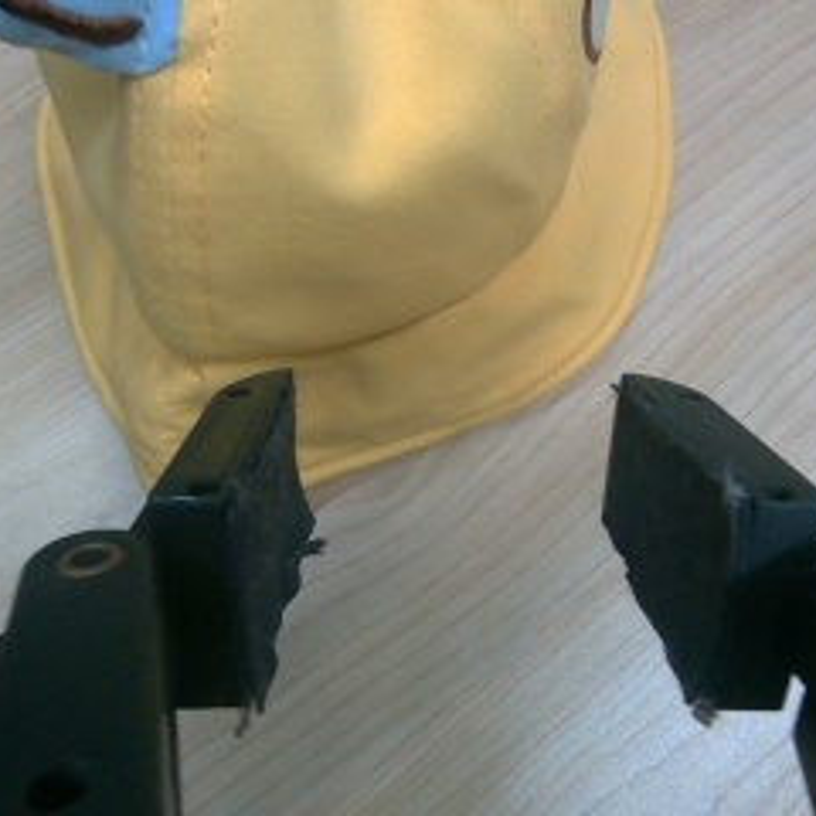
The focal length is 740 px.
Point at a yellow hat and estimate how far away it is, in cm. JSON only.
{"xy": [355, 198], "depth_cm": 12.6}
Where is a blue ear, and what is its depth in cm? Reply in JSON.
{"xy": [113, 35], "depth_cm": 10.6}
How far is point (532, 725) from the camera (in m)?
0.17
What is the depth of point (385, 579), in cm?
18.2
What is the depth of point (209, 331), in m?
0.14
